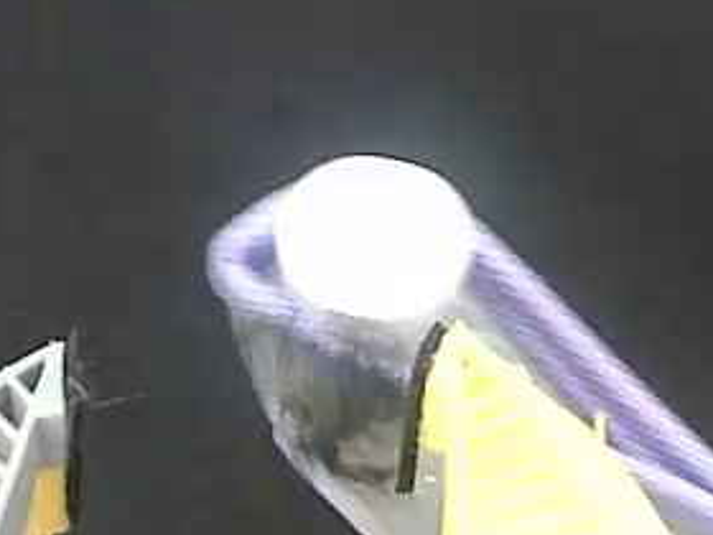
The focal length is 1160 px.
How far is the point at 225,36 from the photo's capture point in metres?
0.38

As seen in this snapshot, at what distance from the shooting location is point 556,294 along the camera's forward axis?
0.39 metres

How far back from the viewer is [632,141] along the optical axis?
40.6 centimetres

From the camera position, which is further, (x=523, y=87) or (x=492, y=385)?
(x=523, y=87)

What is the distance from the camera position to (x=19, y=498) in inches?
4.36

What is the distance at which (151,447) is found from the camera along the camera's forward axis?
1.137 feet

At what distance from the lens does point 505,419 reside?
0.377ft

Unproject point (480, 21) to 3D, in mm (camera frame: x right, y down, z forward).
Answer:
(43, -86, 405)

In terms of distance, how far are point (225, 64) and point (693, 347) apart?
177 millimetres

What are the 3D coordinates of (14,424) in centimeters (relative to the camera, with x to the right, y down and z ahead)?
(-3.7, 1.7, 12.3)

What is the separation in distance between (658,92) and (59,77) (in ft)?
0.67

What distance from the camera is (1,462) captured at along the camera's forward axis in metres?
0.12

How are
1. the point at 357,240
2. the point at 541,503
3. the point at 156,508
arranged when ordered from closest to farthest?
the point at 541,503
the point at 357,240
the point at 156,508

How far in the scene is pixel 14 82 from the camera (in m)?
0.36

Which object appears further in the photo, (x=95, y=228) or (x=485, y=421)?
(x=95, y=228)

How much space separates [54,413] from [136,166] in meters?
0.25

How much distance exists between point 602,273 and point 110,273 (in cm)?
16.0
